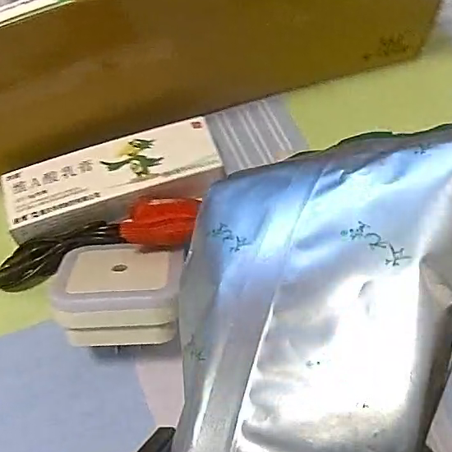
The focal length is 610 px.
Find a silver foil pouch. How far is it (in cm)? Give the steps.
Position in the image: (334, 345)
Edges: (179, 303), (441, 396)
Apparent size = sqrt((441 - 179)**2 + (396 - 303)**2) = 278 px
True size ~ 5.8 cm
Distance = focal length * true size / apparent size = 610 * 5.8 / 278 = 12.7 cm
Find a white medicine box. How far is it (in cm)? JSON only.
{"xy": [121, 185], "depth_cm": 32.3}
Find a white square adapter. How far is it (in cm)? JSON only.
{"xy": [117, 304], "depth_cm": 27.6}
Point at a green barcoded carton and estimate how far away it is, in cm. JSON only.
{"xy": [14, 4], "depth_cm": 25.0}
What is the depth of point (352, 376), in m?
0.12
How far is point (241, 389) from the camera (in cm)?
12.0
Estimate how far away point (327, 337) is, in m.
0.12
